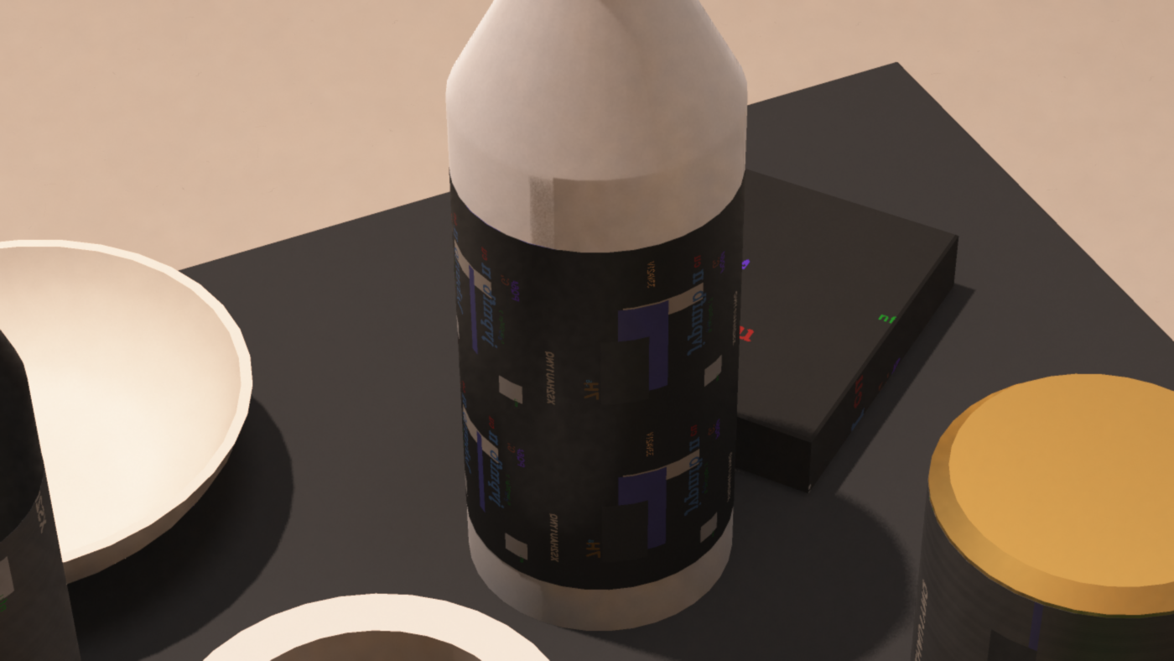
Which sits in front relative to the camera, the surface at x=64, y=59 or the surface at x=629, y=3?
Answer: the surface at x=629, y=3
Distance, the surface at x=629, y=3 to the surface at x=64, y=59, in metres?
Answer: approximately 1.527 meters
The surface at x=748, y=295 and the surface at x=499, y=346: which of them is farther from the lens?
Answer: the surface at x=748, y=295
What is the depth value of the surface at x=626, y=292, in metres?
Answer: approximately 0.628 meters
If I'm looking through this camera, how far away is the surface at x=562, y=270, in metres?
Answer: approximately 0.625 meters
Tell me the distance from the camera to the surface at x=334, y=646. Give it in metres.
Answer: approximately 0.669 meters
